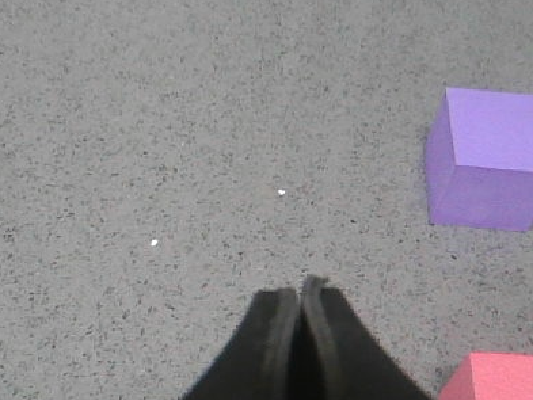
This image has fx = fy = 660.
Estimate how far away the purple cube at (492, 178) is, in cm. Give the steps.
Actual size ≈ 8.2 cm
Edge pixels: (489, 226), (500, 93)
Size in pixels = √((500 - 489)² + (226 - 93)²) = 133 px
Depth = focal length × actual size / size in pixels = 660 × 8.2 / 133 = 40.7 cm
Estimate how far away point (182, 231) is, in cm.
39.9
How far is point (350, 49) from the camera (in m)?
0.509
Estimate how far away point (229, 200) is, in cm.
41.6
